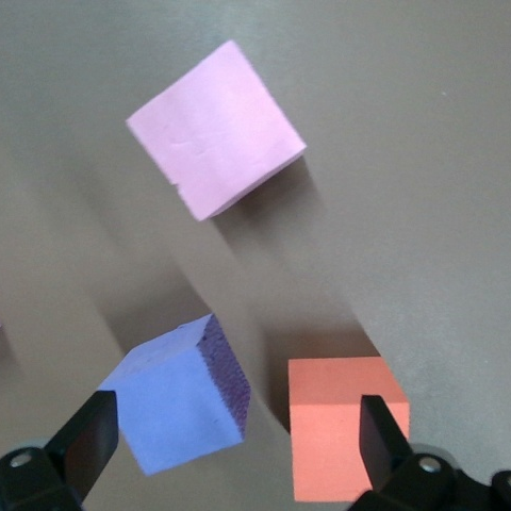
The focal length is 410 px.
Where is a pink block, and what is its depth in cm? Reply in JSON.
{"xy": [214, 127], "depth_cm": 19.4}
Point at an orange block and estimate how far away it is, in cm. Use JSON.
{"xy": [331, 421], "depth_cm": 21.8}
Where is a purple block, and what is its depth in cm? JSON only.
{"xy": [177, 410], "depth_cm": 22.2}
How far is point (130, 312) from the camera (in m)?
0.276
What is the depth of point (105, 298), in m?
0.275
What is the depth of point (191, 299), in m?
0.272
